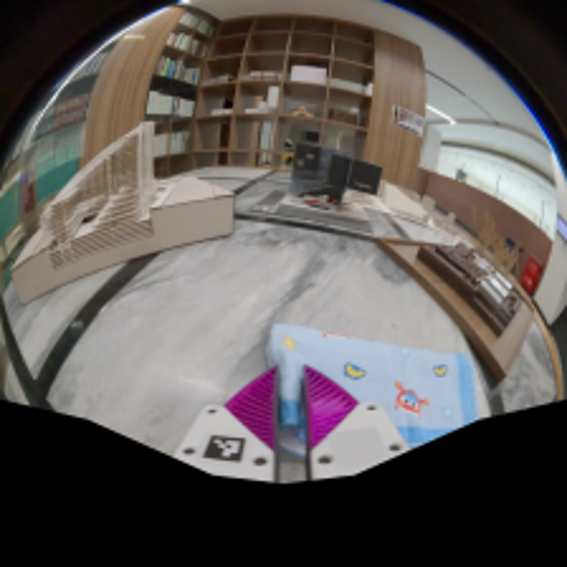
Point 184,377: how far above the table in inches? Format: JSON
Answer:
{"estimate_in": 0.0}
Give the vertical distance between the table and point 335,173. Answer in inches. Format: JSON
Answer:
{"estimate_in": 5.2}
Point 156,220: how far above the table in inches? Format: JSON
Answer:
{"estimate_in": 2.4}
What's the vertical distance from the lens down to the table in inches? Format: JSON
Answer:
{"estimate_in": 7.4}
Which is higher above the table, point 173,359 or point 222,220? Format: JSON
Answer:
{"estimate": "point 222,220"}
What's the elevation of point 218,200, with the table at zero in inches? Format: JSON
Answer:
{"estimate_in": 3.1}
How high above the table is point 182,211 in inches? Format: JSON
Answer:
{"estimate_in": 2.7}
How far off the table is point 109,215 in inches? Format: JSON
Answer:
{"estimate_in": 3.6}
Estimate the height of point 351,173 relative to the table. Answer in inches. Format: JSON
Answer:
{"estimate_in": 5.6}
